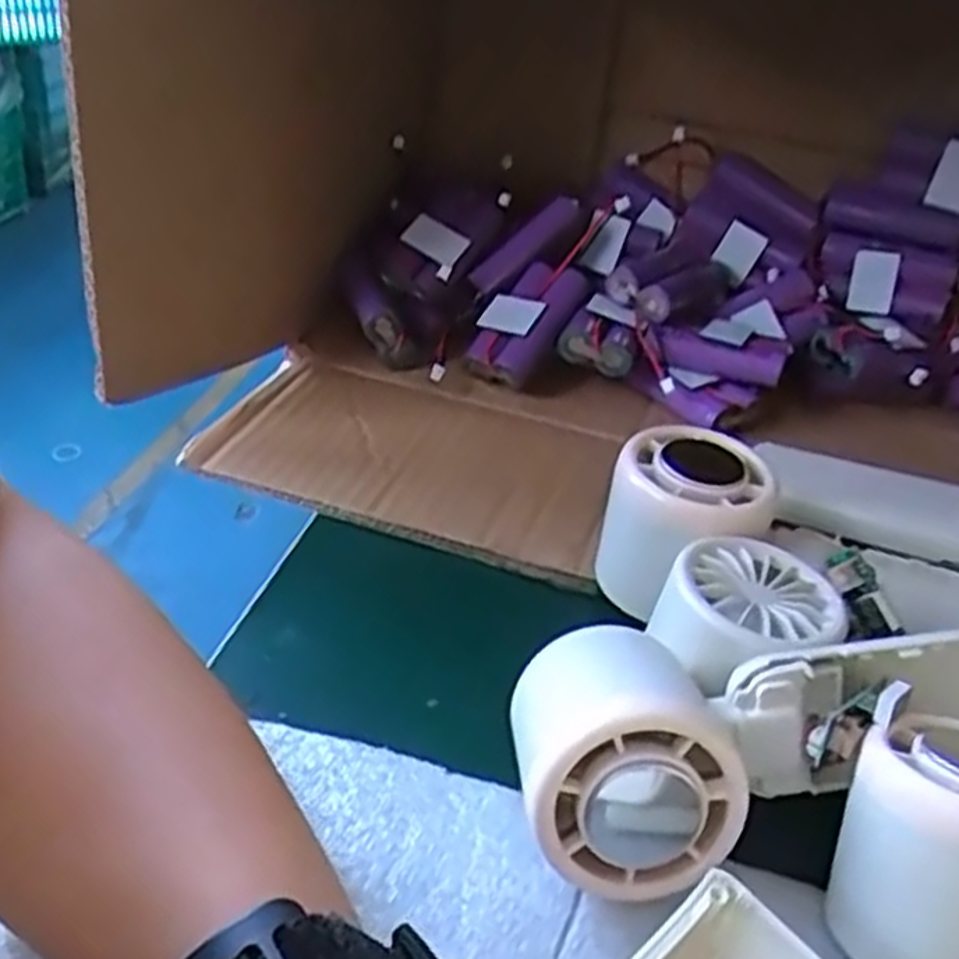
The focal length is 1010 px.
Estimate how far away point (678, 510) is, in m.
0.334
